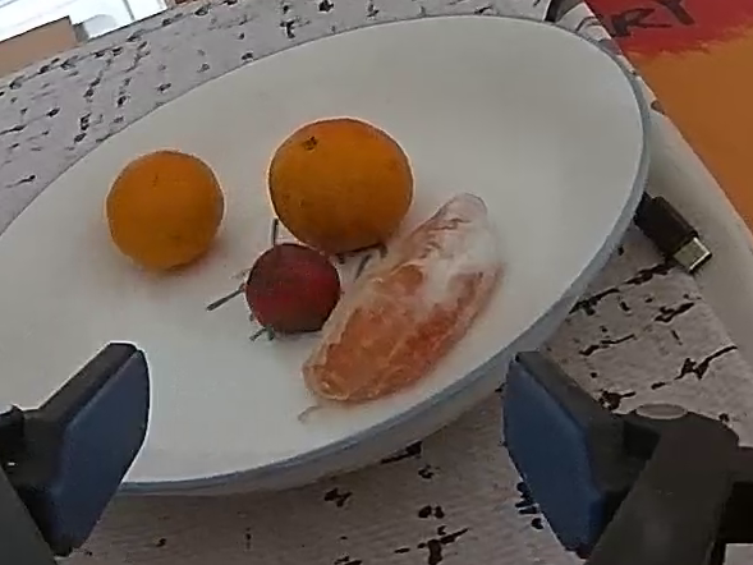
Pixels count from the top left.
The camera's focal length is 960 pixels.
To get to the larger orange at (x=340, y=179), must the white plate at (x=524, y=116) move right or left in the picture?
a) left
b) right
a
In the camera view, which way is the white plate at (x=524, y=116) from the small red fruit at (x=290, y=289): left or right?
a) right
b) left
a
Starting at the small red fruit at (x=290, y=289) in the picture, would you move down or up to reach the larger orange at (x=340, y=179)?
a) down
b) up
b
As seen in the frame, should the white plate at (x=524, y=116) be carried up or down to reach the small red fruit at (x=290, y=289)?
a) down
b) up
a
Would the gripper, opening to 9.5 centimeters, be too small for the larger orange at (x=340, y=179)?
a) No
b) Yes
a
